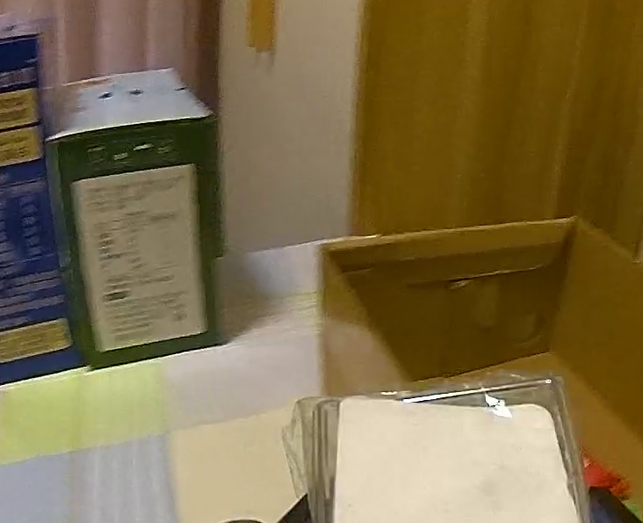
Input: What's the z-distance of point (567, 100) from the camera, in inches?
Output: Somewhere near 32.2 in.
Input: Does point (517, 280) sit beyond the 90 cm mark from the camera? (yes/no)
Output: no
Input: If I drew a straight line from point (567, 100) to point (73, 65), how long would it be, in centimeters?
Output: My estimate is 103.3 cm.
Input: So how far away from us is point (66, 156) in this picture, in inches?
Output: Estimated at 18.3 in.
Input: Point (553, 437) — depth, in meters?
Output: Roughly 0.134 m.
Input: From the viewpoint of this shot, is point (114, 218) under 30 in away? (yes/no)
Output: yes
